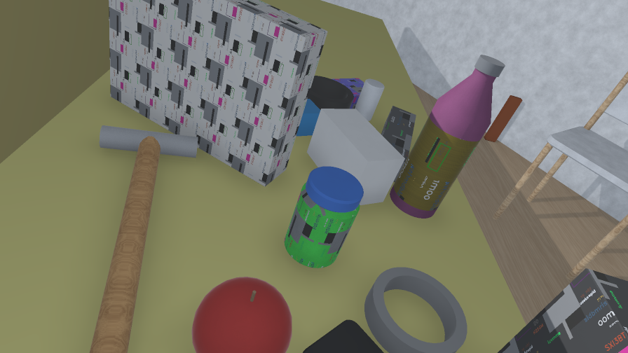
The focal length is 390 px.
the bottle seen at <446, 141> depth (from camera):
480 millimetres
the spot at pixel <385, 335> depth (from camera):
364 millimetres
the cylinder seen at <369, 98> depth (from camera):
714 millimetres
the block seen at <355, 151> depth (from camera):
498 millimetres
